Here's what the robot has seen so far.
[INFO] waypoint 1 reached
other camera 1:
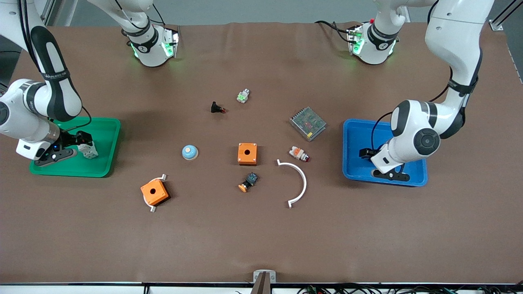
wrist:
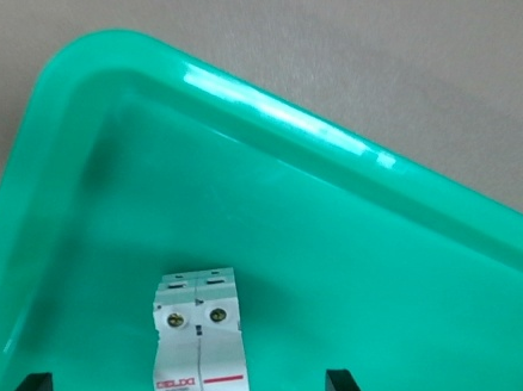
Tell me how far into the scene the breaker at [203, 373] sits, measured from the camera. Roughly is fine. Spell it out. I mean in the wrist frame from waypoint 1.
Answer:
seven inches
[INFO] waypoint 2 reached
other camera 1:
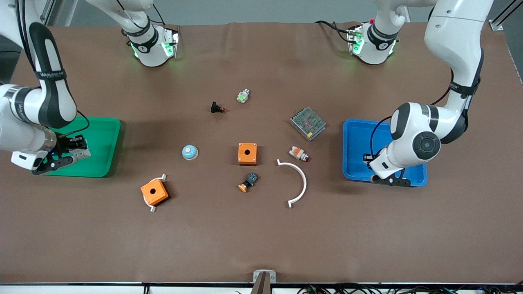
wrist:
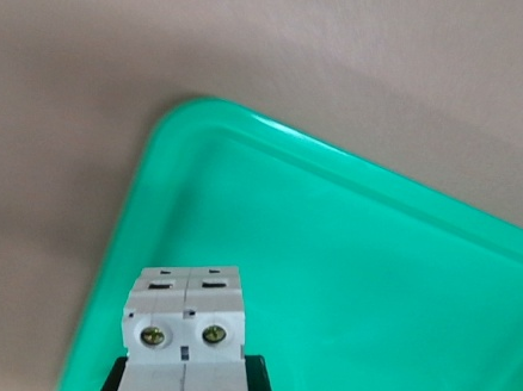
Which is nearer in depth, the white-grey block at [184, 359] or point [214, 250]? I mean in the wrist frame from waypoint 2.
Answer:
the white-grey block at [184, 359]
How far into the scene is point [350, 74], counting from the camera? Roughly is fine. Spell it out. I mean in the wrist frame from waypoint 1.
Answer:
nine inches
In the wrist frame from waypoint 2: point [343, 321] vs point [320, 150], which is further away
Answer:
point [343, 321]
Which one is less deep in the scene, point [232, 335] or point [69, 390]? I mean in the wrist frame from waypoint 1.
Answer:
point [232, 335]
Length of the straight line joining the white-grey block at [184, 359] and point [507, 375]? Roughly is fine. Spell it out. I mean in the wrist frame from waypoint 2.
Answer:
twelve inches
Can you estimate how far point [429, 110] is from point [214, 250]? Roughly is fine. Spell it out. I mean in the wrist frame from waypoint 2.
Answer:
six inches
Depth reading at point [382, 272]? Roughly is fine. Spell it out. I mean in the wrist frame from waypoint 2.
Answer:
twelve inches
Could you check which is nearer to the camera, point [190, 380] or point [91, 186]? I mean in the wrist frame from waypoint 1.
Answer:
point [190, 380]
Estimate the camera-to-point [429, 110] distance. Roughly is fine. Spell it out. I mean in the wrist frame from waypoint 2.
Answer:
eleven inches
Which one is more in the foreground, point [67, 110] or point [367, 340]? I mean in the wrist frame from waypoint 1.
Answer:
point [67, 110]
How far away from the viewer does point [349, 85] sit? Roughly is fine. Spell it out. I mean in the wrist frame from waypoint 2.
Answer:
eleven inches
